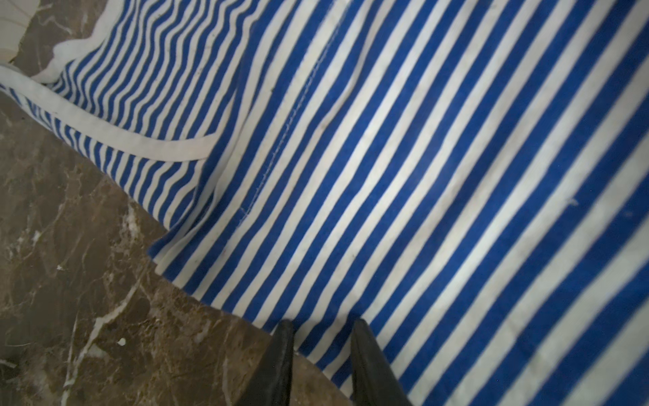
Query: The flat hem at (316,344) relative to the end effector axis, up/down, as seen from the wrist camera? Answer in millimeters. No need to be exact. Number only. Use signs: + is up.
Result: -12
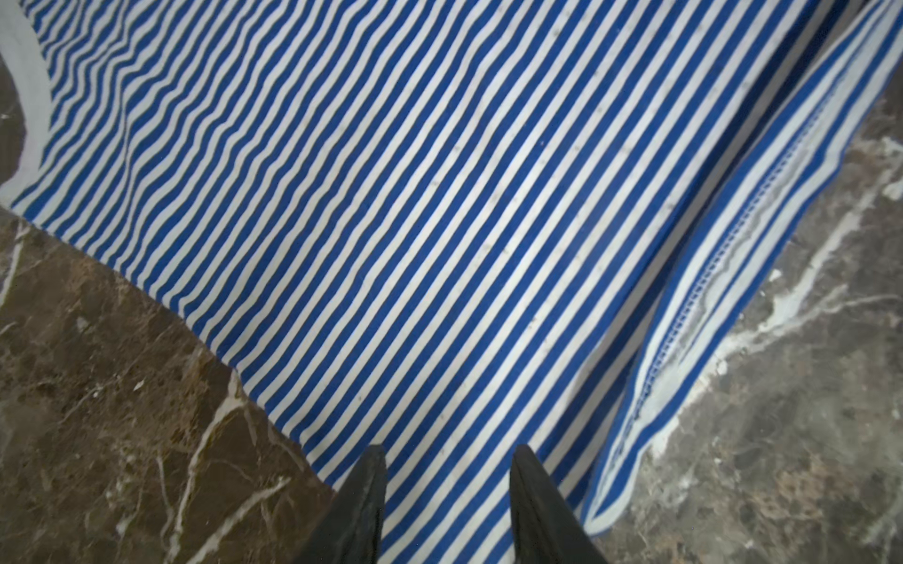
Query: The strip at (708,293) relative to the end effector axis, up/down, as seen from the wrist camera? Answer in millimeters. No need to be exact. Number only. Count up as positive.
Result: +28
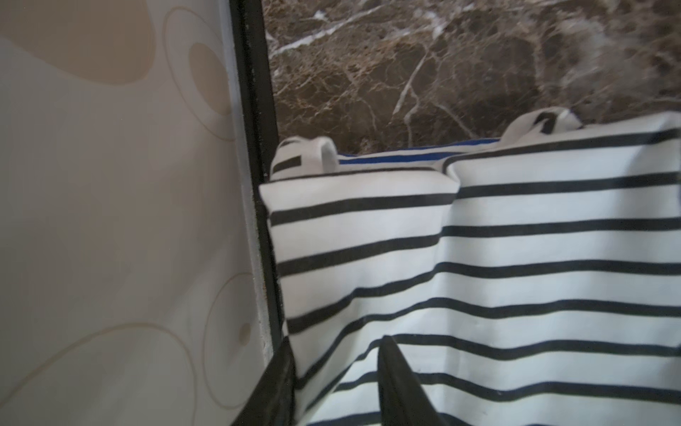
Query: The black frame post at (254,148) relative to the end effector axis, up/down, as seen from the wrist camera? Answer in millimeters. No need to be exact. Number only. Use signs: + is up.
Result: +32
